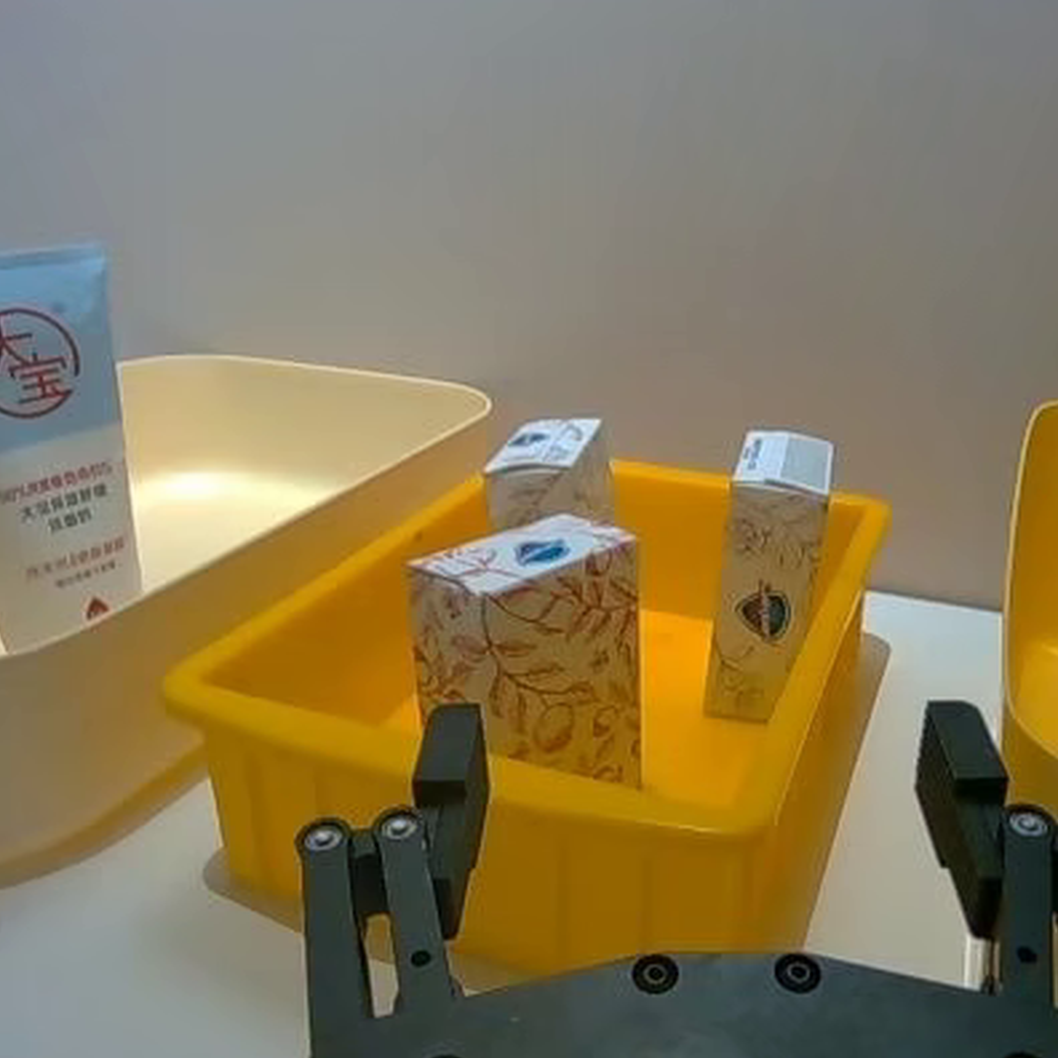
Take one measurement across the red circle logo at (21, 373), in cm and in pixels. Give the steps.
Real size ≈ 3.8 cm
Opposite edges: (21, 308), (21, 418)
Apparent size = 418 - 308 = 110 px
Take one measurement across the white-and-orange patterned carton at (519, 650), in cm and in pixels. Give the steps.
Real size ≈ 6.8 cm
Opposite edges: (415, 650), (637, 650)
Apparent size = 637 - 415 = 222 px
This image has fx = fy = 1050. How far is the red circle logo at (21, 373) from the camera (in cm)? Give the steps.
Distance = focal length × real size / apparent size = 1050 × 3.8 / 110 = 36.3 cm
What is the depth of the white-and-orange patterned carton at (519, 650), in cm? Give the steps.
Distance = focal length × real size / apparent size = 1050 × 6.8 / 222 = 32.2 cm
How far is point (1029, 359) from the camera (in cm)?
47.3
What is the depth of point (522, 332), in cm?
56.0
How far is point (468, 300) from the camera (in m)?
0.564
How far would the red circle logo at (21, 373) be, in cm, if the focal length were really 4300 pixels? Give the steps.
Distance = focal length × real size / apparent size = 4300 × 3.8 / 110 = 148.5 cm
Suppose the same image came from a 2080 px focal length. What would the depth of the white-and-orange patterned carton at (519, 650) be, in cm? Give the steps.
Distance = focal length × real size / apparent size = 2080 × 6.8 / 222 = 63.7 cm
